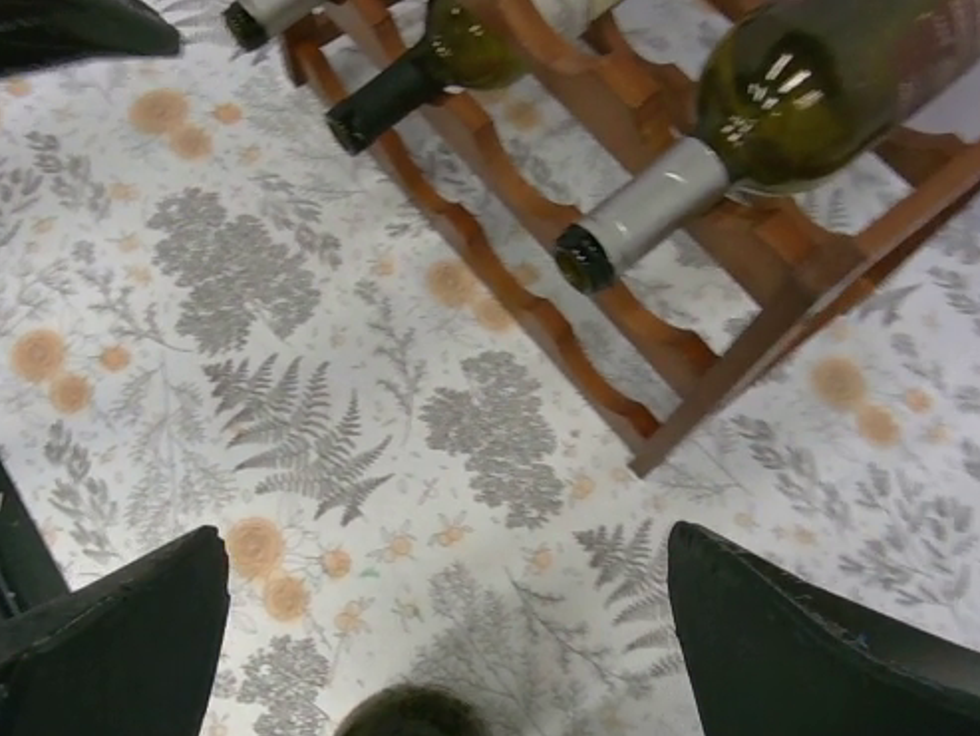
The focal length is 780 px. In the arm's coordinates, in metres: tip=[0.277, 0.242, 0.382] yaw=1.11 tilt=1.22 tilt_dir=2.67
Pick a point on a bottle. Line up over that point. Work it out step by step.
Bottle: at (857, 40)
Spot straight below the gripper: (443, 674)
Offset right in the image ≈ 0.153 m
Offset up in the image ≈ 0.203 m
Image right, in the arm's axes = (cos(yaw), sin(yaw)) = (cos(1.11), sin(1.11)) = (0.445, 0.896)
Image up, in the arm's axes = (-sin(yaw), cos(yaw)) = (-0.896, 0.445)
Move = offset right · image right + offset up · image up = 0.153 · (0.445, 0.896) + 0.203 · (-0.896, 0.445) = (-0.114, 0.227) m
Target = tip + move = (0.277, 0.242) + (-0.114, 0.227) = (0.163, 0.469) m
Length of the move = √((-0.114)² + 0.227²) = 0.254 m
Already lined up (within 0.02 m)? 0.254 ≥ 0.02, so no
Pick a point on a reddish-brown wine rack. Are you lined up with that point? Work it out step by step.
Reddish-brown wine rack: at (806, 273)
Spot straight below the gripper: (443, 674)
Offset right in the image ≈ 0.133 m
Offset up in the image ≈ 0.124 m
Image right, in the arm's axes = (cos(yaw), sin(yaw)) = (cos(1.11), sin(1.11)) = (0.445, 0.896)
Image up, in the arm's axes = (-sin(yaw), cos(yaw)) = (-0.896, 0.445)
Move = offset right · image right + offset up · image up = 0.133 · (0.445, 0.896) + 0.124 · (-0.896, 0.445) = (-0.052, 0.174) m
Target = tip + move = (0.277, 0.242) + (-0.052, 0.174) = (0.225, 0.416) m
Length of the move = √((-0.052)² + 0.174²) = 0.182 m
Lined up (within 0.02 m)? 0.182 ≥ 0.02, so no
